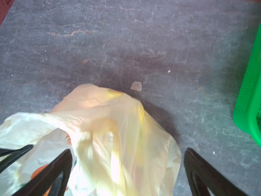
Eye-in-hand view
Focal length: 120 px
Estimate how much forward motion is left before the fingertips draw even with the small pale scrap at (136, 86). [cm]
25.5
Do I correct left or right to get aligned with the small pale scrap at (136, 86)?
right
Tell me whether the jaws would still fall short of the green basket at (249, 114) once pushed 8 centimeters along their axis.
yep
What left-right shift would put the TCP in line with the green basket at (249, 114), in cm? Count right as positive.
23.7
